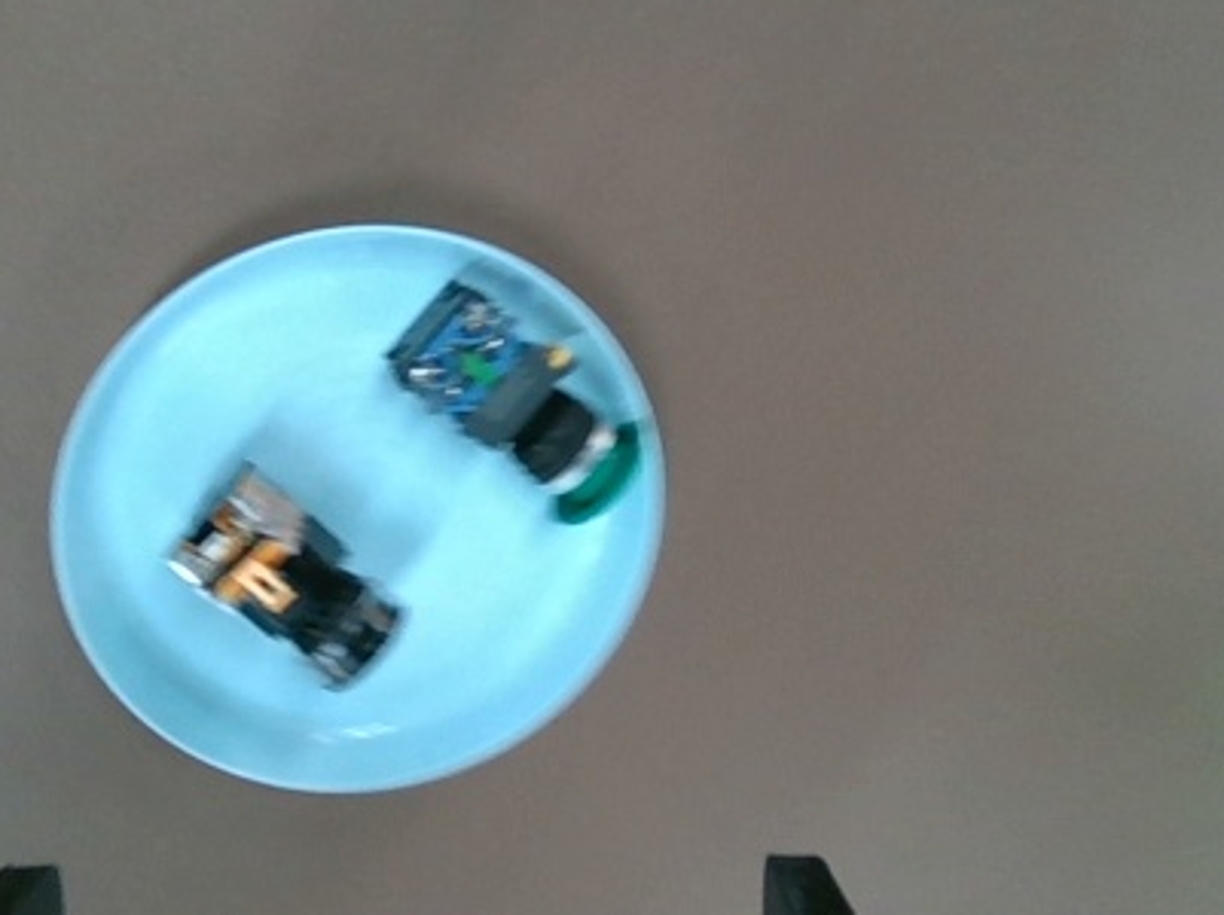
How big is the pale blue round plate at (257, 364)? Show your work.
True size ≈ 18.5 cm
Opposite edges: (53, 509), (660, 509)
Size in pixels = 660 - 53 = 607 px
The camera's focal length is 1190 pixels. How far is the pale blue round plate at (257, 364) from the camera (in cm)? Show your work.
Depth = focal length × true size / size in pixels = 1190 × 18.5 / 607 = 36.3 cm
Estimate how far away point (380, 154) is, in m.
0.35
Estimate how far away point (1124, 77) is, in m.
0.40
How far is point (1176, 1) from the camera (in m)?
0.40
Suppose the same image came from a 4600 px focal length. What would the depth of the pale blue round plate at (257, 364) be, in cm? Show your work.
Depth = focal length × true size / size in pixels = 4600 × 18.5 / 607 = 140.2 cm
